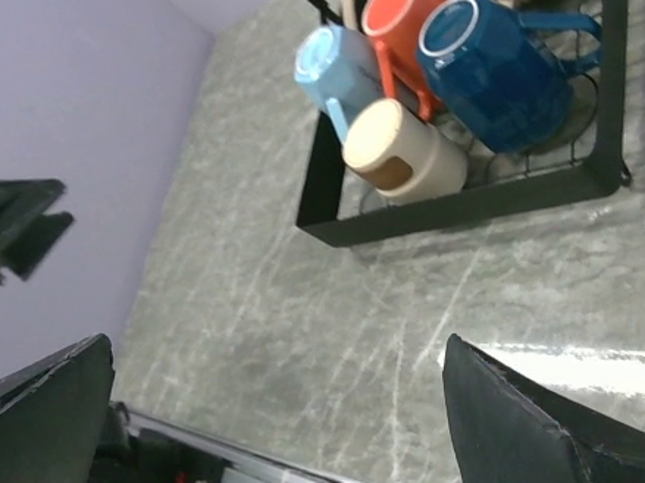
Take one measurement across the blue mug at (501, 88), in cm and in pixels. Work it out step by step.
Real size ≈ 10.6 cm
Edge pixels: (490, 149), (516, 11)
Apparent size = √((516 - 490)² + (149 - 11)²) = 140 px
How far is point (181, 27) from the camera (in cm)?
106.9
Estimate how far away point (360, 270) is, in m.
0.59
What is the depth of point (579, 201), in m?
0.41
